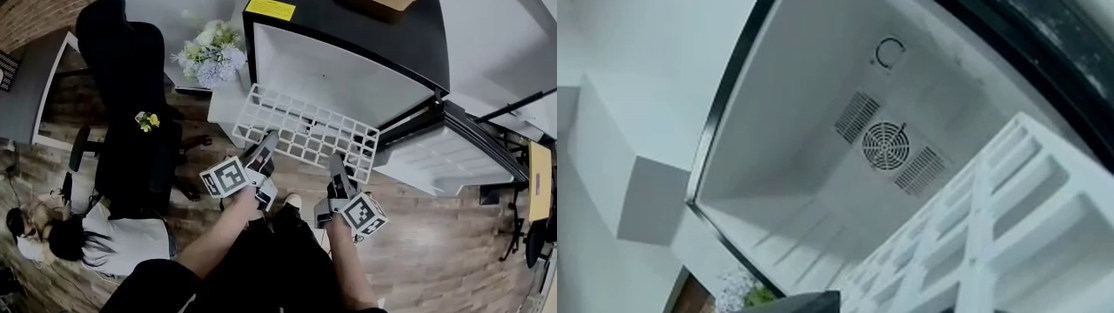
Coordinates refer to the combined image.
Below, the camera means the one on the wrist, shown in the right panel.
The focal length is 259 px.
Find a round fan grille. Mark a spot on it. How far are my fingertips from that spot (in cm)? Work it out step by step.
Where the fingertips would meet: at (857, 297), depth ≈ 10.7 cm
Round fan grille: at (889, 147), depth ≈ 42.7 cm
Ahead = object depth - fingertip depth = 42.7 - 10.7 = 32.0 cm
Right of the fingertips ≈ 3.3 cm
Down from the fingertips ≈ -9.6 cm
Straight-line distance = √(ahead² + right² + down²) = √(32.0² + 3.3² + (-9.6)²) = 33.6 cm
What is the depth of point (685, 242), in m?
0.794
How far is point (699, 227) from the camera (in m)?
0.760
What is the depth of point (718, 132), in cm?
26.9
